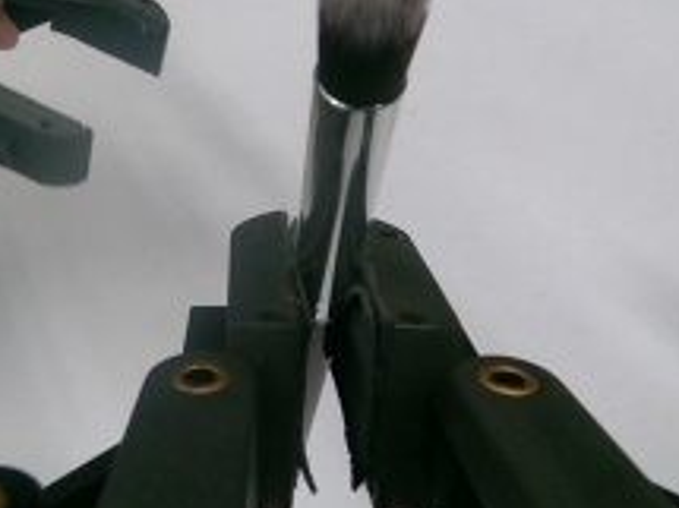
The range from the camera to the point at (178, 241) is 0.313 m.
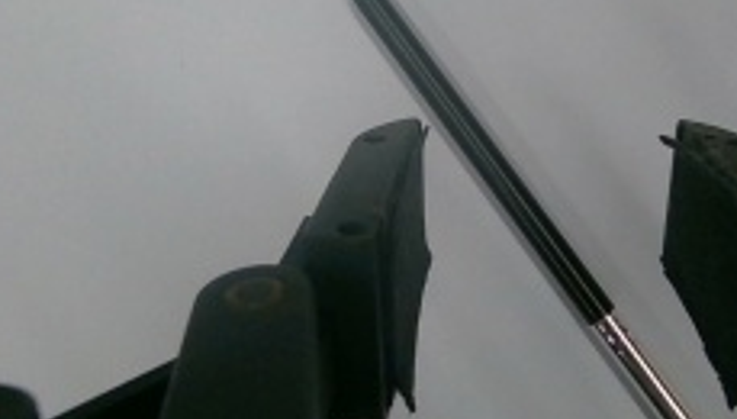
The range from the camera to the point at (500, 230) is 0.171 m.
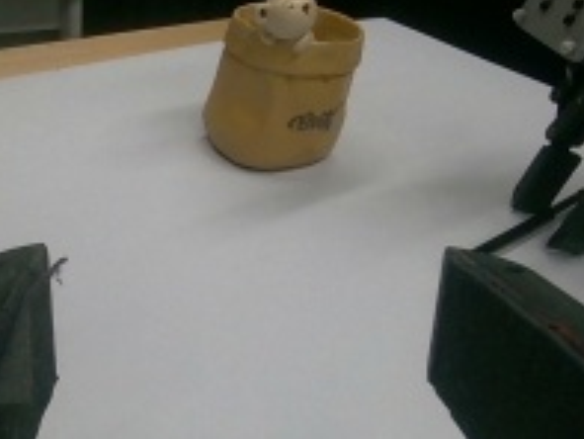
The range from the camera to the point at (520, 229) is 0.389 m.
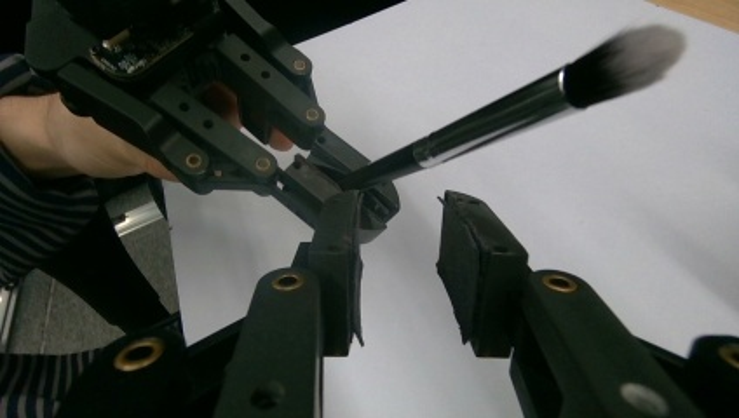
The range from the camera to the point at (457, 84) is 0.346 m.
